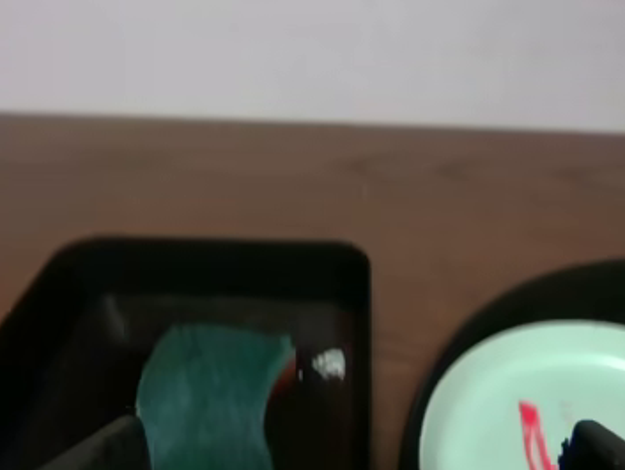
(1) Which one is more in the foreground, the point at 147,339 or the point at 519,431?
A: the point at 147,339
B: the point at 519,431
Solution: B: the point at 519,431
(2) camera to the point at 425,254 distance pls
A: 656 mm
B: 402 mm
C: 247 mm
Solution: B: 402 mm
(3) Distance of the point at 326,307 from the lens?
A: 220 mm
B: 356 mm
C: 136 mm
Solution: B: 356 mm
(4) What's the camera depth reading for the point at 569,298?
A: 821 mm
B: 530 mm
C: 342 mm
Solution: C: 342 mm
